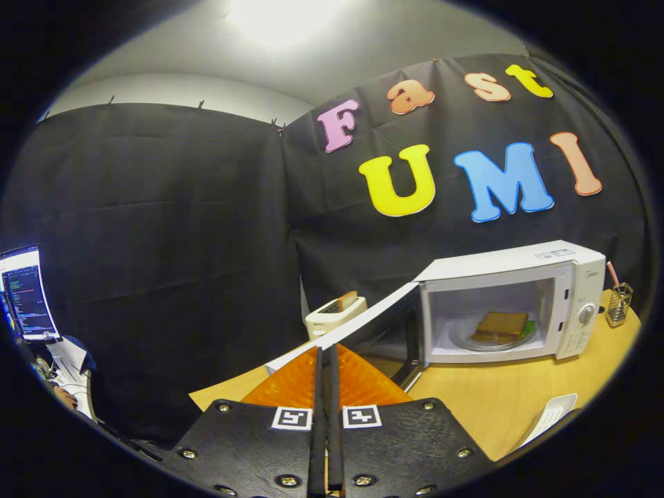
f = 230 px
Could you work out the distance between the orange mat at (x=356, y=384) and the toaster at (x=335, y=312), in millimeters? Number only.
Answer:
548
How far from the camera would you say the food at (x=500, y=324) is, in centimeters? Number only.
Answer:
38.2
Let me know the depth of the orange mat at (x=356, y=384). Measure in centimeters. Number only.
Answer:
9.1
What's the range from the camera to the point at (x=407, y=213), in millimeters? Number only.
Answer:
869
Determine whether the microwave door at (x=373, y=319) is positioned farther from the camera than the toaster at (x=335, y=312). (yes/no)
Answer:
No
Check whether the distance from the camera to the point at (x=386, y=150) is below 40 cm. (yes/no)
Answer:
No
